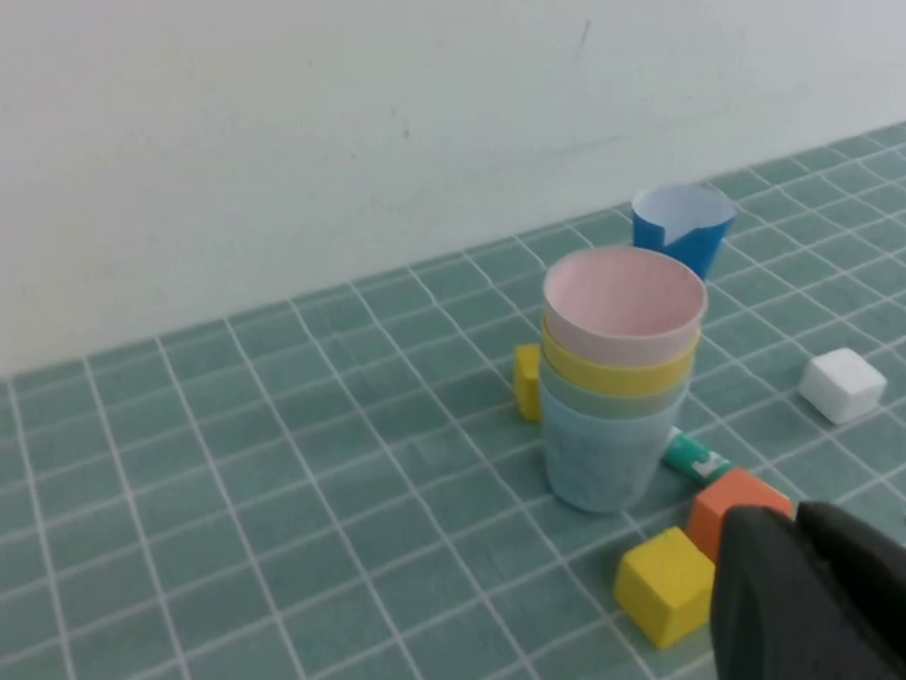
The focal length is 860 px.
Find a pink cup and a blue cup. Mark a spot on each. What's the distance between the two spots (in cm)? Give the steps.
Pink cup: pixel (627, 305), depth ≈ 45.4 cm
Blue cup: pixel (681, 220), depth ≈ 50.3 cm
Gap in the image plane ≈ 6.6 cm
Depth gap = 50.3 - 45.4 = 4.9 cm
Total distance = √(gap in the image plane² + depth gap²) = √(6.6² + 4.9²) = 8.2 cm
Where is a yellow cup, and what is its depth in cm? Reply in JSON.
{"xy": [624, 381], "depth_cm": 40.6}
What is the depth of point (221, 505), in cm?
49.4
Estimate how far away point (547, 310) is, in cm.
41.7
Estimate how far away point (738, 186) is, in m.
0.792
